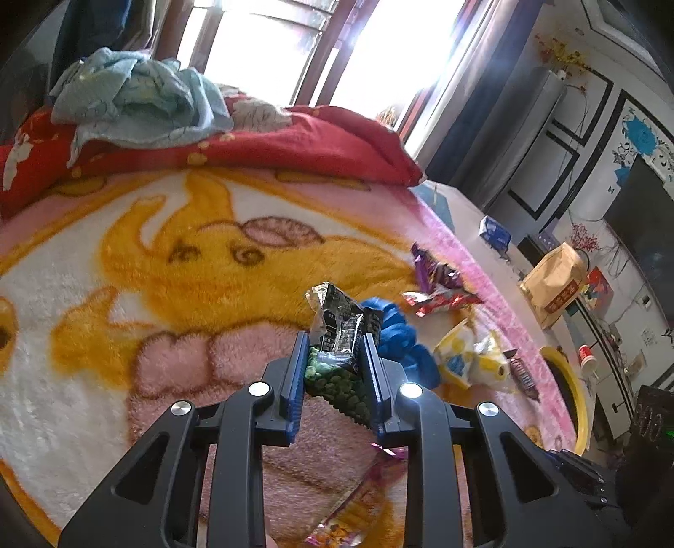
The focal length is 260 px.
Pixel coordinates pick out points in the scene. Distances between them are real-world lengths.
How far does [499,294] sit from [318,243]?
0.295m

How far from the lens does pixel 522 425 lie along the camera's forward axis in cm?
18.6

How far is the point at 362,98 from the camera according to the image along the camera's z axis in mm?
2135

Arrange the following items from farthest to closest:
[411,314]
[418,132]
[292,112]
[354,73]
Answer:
[354,73] > [418,132] > [292,112] > [411,314]

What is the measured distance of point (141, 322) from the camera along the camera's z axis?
13.2 cm

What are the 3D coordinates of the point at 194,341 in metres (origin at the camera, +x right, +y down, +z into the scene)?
(-0.088, 0.040, 0.142)

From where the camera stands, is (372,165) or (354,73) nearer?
(372,165)

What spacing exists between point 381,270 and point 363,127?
333 millimetres

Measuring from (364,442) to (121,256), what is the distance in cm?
22.5

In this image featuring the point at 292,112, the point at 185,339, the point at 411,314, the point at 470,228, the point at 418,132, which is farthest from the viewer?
the point at 418,132

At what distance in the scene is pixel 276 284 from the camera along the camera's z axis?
20.0 cm

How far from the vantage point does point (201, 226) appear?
0.689ft

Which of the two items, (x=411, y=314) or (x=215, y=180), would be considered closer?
(x=411, y=314)

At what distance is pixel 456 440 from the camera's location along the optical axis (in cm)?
6.4

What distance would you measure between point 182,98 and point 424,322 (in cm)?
40.4

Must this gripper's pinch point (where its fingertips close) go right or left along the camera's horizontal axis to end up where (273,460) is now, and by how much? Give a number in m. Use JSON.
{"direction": "left", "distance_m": 0.034}

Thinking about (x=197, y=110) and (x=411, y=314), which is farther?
(x=197, y=110)

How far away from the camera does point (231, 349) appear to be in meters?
0.149

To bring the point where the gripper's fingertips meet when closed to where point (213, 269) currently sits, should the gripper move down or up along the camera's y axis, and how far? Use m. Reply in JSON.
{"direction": "up", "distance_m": 0.041}

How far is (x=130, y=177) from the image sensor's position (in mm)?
216

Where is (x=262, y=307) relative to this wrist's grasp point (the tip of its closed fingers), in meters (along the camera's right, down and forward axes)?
(-0.052, -0.013, 0.049)

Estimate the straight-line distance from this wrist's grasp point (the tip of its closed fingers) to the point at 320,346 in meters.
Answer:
0.011

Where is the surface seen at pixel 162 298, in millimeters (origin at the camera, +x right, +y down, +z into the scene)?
(-120, 15, 151)

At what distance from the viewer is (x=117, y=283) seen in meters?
0.140

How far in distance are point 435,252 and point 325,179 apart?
0.629 feet

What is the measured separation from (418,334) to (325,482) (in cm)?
15.0

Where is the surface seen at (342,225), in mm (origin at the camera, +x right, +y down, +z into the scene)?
(8, -60, 296)
